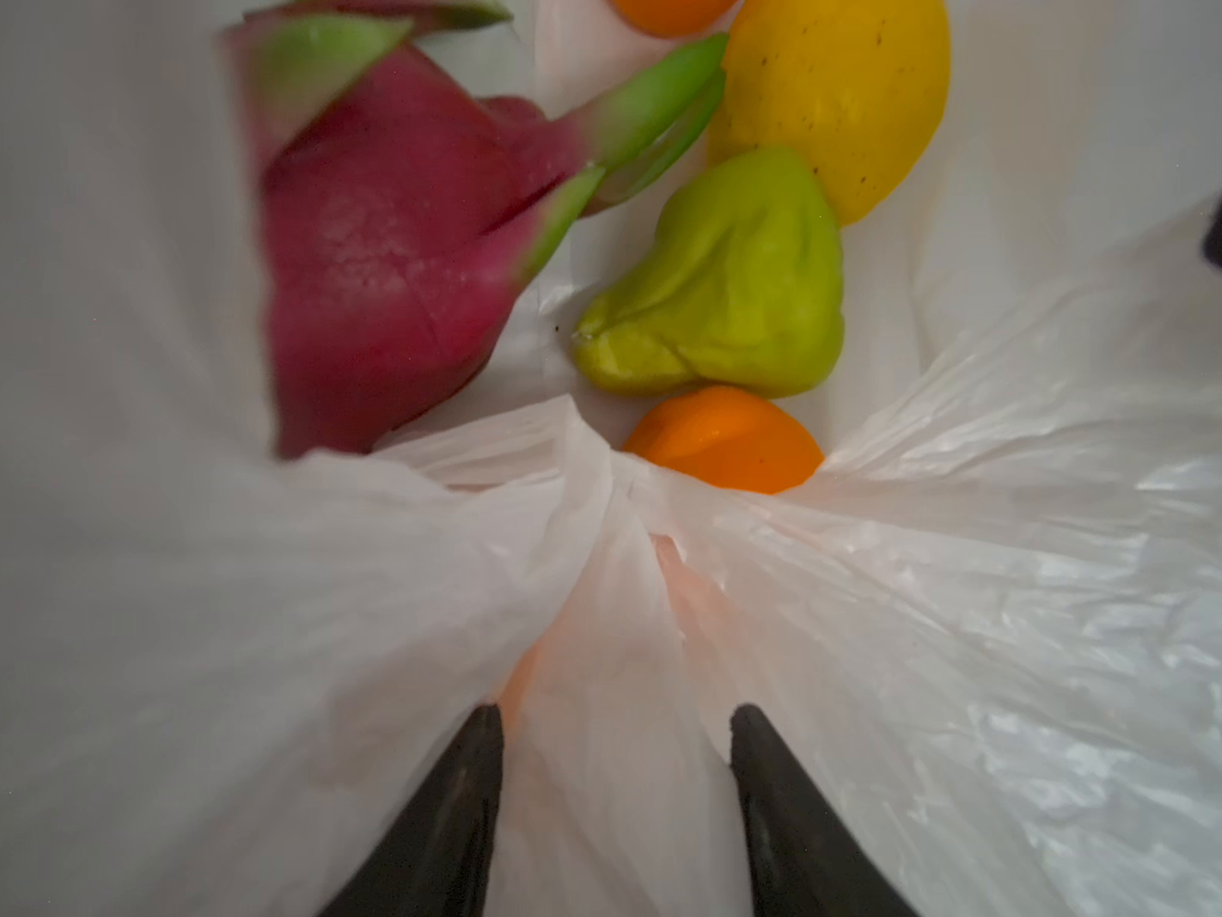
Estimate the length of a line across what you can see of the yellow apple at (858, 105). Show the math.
Real span ≈ 7.0 cm
Endpoints: (725, 76), (940, 123)
Span in the image = √((940 - 725)² + (123 - 76)²) = 220 px
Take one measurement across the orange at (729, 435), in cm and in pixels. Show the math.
Real span ≈ 2.8 cm
Endpoints: (712, 484), (745, 391)
Span in the image = √((745 - 712)² + (484 - 391)²) = 99 px
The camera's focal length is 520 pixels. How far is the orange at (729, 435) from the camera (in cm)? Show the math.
Distance from the camera = focal length · real span / span in the image = 520 · 2.8 / 99 = 14.7 cm
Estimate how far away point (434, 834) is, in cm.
6.5
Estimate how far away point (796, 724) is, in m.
0.145
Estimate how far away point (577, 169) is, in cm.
13.6
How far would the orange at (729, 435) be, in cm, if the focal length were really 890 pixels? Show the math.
Distance from the camera = focal length · real span / span in the image = 890 · 2.8 / 99 = 25.2 cm
